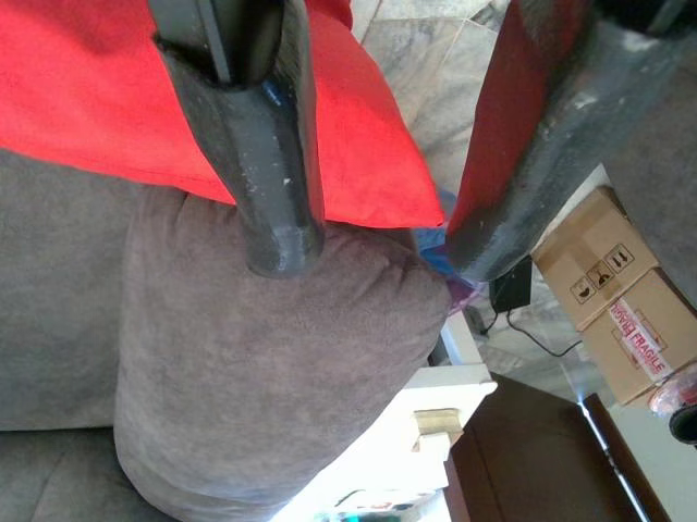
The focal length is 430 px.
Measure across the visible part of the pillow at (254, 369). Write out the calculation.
Actual size ≈ 25.6 cm
Edge pixels: (120, 342), (390, 398)
Size in pixels = √((390 − 120)² + (398 − 342)²) = 276 px
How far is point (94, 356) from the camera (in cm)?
48.7
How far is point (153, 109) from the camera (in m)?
0.225
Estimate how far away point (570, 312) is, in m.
0.990
